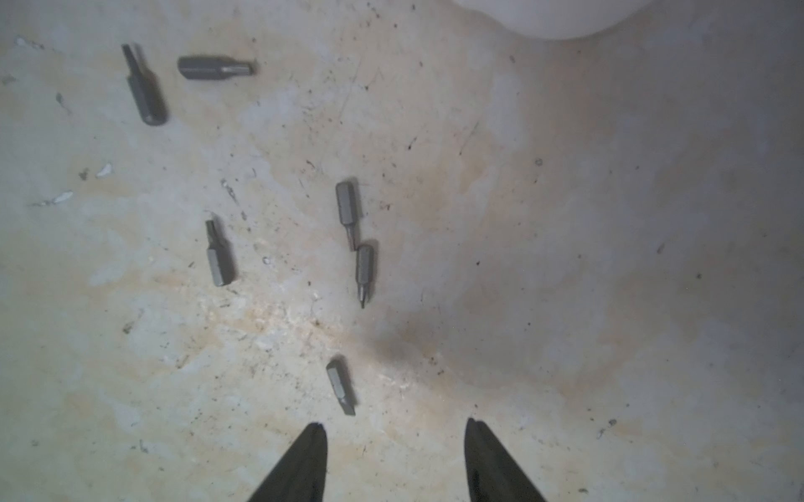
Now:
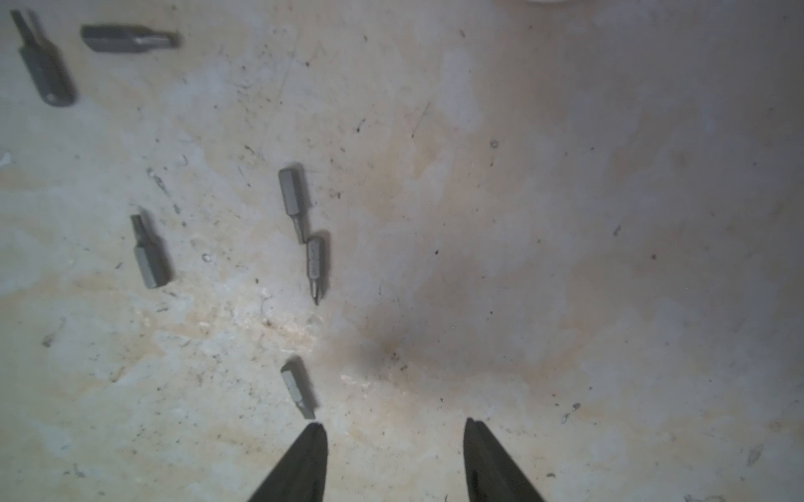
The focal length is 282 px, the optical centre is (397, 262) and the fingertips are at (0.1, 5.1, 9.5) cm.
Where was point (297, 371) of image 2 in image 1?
[341, 369]
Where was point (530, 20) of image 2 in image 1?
[579, 46]
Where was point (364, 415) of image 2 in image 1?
[400, 415]
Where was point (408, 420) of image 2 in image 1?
[442, 423]
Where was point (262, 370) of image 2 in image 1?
[308, 366]
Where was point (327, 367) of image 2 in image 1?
[368, 367]
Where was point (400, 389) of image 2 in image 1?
[436, 392]
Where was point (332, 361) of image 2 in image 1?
[373, 362]
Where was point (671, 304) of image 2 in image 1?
[717, 325]
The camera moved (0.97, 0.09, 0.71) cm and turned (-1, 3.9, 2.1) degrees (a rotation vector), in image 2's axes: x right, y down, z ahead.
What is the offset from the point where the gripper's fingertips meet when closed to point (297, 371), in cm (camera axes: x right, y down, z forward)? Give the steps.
In image 1: (341, 369)
Lens distortion: small
With the camera's turn undone = (341, 369) rotated by (1, -3.9, -2.1) degrees = (325, 367)
Shift in x = 325 − 297 = 28 px
Pixels from centre = 325 − 397 = -72 px
Depth = (focal length × move right − pixels from centre × move ahead) ÷ shift = (282 × 0.97 − (-72) × 0.71) ÷ 28 = (273.54 − (-51.12)) ÷ 28 = 324.66 ÷ 28 = 11.6 cm
Right of the camera ≈ -4.1 cm
Down from the camera ≈ 4.2 cm
From the fingertips = (right, down, depth) − fingertips = (-4.1, 4.2, 11.6) − (0.1, 5.1, 9.5) = (-4.2, -0.9, 2.1) cm
Between the fingers? no
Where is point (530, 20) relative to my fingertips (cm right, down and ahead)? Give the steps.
In image 1: (579, 46)
Lens distortion: small, but non-square pixels can throw off triangulation
Depth by eye ≈ 9.5 cm
Right of the camera ≈ 4.5 cm
Down from the camera ≈ -7.6 cm
From the fingertips = (right, down, depth) − fingertips = (4.5, -7.6, 9.5) − (0.1, 5.1, 9.5) = (4.4, -12.7, 0.0) cm
Between the fingers? no
